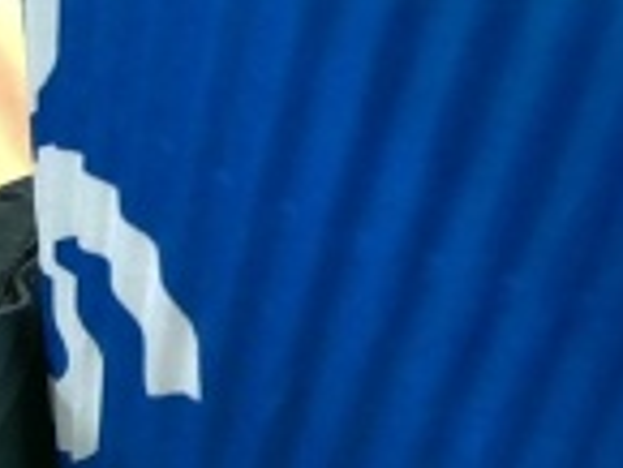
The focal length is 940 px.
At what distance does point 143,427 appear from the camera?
0.214ft

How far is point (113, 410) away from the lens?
0.07m

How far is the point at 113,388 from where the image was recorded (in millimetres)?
66

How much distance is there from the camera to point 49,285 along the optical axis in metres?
0.07

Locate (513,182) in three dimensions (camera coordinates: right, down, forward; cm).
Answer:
(1.1, -0.3, 5.0)

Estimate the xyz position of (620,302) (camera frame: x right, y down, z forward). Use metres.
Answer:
(0.018, 0.004, 0.053)

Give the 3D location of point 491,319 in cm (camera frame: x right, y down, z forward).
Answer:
(1.0, 0.5, 5.3)

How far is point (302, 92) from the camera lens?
0.05m

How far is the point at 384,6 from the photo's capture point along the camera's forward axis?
48mm

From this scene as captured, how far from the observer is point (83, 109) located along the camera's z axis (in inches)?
2.37

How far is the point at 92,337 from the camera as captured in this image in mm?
67

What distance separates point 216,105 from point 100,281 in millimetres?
18

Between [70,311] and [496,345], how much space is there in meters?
0.03

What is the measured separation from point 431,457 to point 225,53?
0.03 m

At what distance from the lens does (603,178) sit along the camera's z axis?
50 millimetres

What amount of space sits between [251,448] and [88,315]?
0.050 ft

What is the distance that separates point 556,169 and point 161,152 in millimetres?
23
